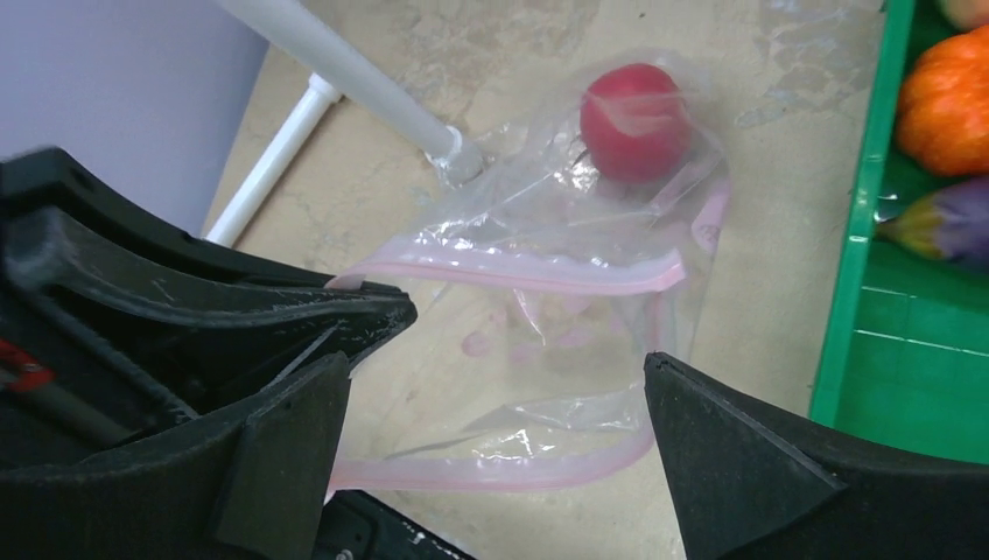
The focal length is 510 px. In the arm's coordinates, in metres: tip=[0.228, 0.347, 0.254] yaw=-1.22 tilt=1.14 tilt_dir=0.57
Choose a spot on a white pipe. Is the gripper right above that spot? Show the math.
White pipe: at (338, 63)
Spot straight below the gripper: (645, 408)
Offset right in the image ≈ -0.122 m
Offset up in the image ≈ 0.184 m
Image right, in the arm's axes = (cos(yaw), sin(yaw)) = (cos(-1.22), sin(-1.22)) = (0.344, -0.939)
Image up, in the arm's axes = (-sin(yaw), cos(yaw)) = (0.939, 0.344)
Move = offset right · image right + offset up · image up = -0.122 · (0.344, -0.939) + 0.184 · (0.939, 0.344) = (0.131, 0.178) m
New position = tip + move = (0.228, 0.347) + (0.131, 0.178) = (0.359, 0.525) m
Distance to move = √(0.131² + 0.178²) = 0.221 m
Lined up (within 0.02 m)? 0.221 ≥ 0.02, so no
